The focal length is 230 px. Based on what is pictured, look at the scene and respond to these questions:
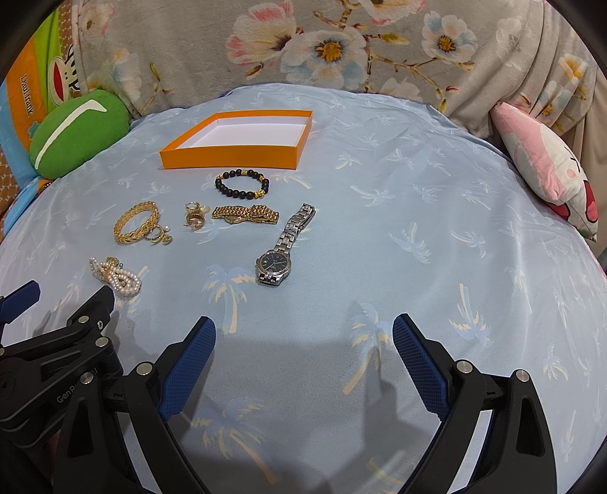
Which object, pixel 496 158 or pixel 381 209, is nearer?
pixel 381 209

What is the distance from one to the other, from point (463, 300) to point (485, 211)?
0.185 metres

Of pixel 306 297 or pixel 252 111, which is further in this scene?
pixel 252 111

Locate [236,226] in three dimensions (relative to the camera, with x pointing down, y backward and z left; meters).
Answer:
(-0.026, -0.204, 0.061)

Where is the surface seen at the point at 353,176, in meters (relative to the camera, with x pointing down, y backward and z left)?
(-0.098, -0.277, -0.059)

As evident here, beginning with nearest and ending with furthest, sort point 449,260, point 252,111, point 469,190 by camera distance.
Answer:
1. point 449,260
2. point 469,190
3. point 252,111

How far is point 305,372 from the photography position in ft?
0.395

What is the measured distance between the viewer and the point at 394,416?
0.101 meters

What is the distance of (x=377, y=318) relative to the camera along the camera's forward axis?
0.476 feet

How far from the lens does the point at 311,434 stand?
95 millimetres

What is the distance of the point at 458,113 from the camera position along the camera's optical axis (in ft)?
1.545

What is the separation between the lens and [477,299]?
154 mm

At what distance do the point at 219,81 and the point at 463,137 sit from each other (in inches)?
26.66

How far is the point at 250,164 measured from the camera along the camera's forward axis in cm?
28.2

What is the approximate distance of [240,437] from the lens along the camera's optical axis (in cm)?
9.1

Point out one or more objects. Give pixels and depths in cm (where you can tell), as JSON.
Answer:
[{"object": "gold bangle", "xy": [137, 222]}, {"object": "black bead bracelet", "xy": [243, 184]}, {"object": "gold watch", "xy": [245, 215], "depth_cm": 20.7}, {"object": "empty orange box", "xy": [231, 158], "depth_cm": 27.7}, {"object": "pearl bracelet", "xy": [116, 276]}, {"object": "silver watch", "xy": [279, 253], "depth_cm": 17.5}]

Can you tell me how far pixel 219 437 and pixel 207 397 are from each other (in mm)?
24

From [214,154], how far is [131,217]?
134mm
